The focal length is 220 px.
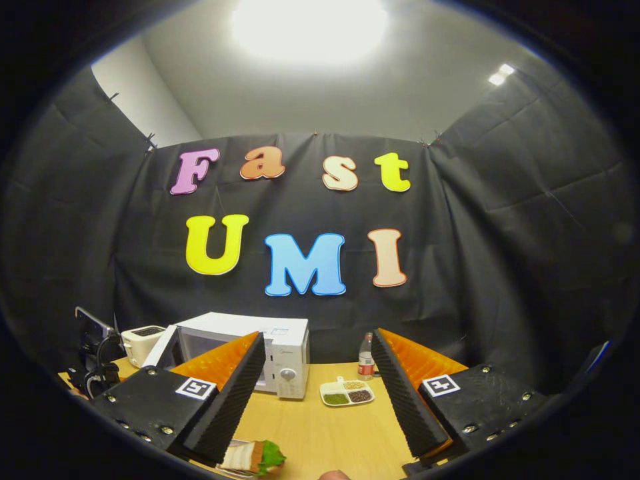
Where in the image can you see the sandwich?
(253, 457)

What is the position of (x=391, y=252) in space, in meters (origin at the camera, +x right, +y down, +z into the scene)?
(0.328, 0.063, 0.937)

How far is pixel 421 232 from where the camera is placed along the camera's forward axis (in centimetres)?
96.2

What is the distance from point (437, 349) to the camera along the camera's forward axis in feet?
2.531

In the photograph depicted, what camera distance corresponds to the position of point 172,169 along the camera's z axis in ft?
3.150

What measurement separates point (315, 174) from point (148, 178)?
1.015m

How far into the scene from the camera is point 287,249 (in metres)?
0.915

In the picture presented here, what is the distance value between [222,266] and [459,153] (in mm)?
1298

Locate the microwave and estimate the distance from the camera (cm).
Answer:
(284, 350), 47.5 cm

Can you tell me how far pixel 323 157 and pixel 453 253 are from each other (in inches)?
33.83

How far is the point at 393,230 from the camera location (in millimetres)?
968

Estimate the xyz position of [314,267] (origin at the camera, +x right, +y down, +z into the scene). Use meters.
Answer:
(-0.024, 0.134, 0.904)

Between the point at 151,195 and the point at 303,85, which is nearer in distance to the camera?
the point at 151,195

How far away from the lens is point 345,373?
65.6cm

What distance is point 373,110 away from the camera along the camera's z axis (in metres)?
1.921

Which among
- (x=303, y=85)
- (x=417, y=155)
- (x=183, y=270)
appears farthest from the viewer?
(x=303, y=85)

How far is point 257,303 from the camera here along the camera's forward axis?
841 millimetres

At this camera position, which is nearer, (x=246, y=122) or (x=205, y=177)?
(x=205, y=177)

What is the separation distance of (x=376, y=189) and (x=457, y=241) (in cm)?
49.9
